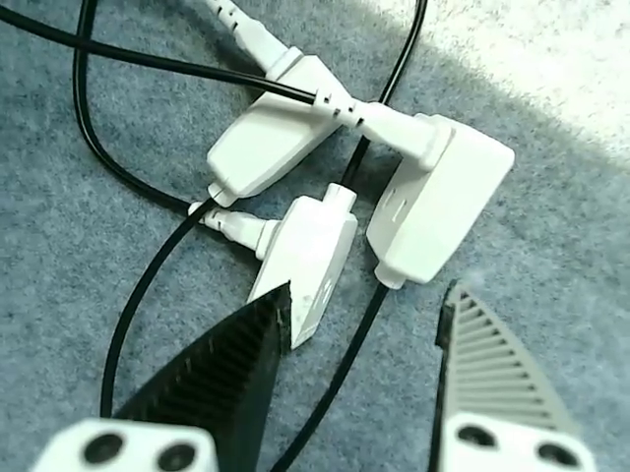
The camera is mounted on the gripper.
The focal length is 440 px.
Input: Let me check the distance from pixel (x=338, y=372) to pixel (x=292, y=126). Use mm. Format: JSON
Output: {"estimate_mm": 89}
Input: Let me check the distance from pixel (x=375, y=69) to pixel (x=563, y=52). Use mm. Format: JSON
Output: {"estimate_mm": 61}
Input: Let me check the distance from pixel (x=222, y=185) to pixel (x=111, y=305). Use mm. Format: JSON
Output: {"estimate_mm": 73}
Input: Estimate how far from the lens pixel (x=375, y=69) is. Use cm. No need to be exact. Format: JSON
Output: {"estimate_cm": 15}
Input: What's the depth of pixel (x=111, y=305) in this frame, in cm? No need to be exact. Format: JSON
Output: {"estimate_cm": 17}
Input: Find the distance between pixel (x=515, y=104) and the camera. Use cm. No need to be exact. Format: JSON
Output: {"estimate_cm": 15}
